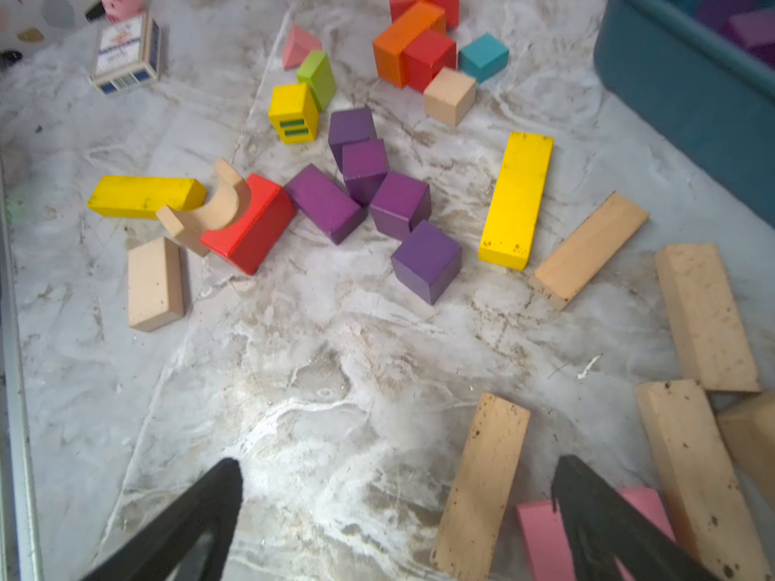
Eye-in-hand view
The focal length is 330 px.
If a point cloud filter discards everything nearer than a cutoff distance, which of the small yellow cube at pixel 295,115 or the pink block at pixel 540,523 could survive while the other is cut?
The small yellow cube
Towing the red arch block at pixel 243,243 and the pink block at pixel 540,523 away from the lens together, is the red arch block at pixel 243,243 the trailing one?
No
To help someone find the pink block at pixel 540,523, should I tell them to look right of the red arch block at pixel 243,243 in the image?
Yes
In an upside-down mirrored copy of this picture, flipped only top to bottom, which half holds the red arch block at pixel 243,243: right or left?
Left
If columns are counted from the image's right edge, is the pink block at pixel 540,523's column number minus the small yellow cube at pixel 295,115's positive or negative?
Negative
